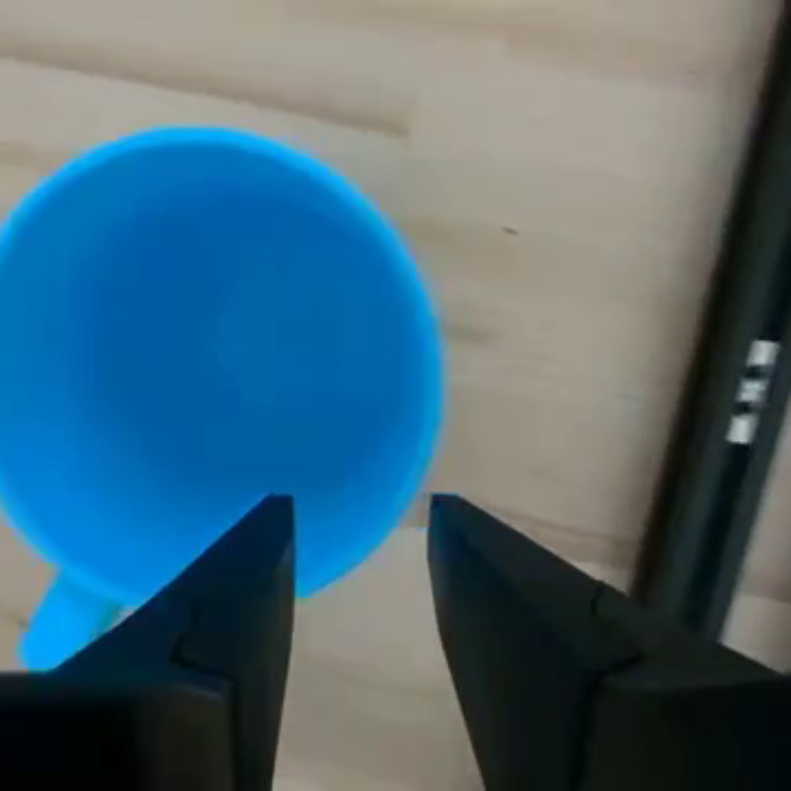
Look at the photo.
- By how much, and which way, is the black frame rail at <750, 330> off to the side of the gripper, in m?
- Right 0.113 m.
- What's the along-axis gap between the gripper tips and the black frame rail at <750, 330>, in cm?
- Around 9.6 cm.
